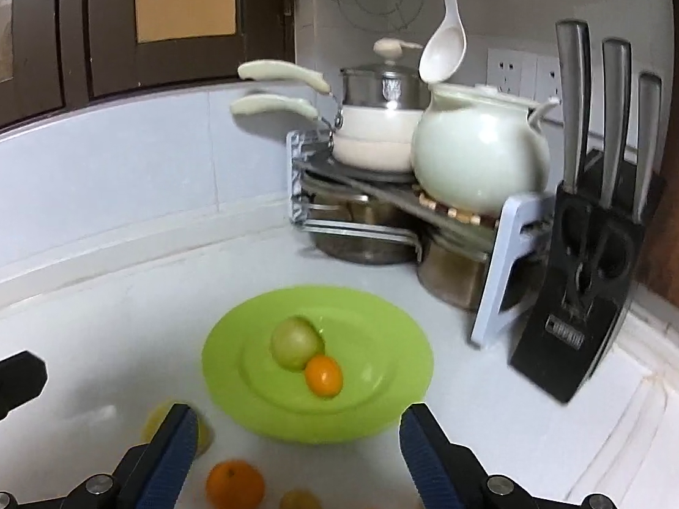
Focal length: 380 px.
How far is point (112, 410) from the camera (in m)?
0.316
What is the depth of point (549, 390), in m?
0.310
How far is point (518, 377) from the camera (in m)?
0.339
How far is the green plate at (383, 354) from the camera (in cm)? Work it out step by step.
Physical span ~ 21.5 cm
Edge pixels: (202, 364), (432, 364)
Span in pixels = 432 - 202 = 230 px
Distance = focal length * physical span / span in pixels = 380 * 21.5 / 230 = 35.5 cm
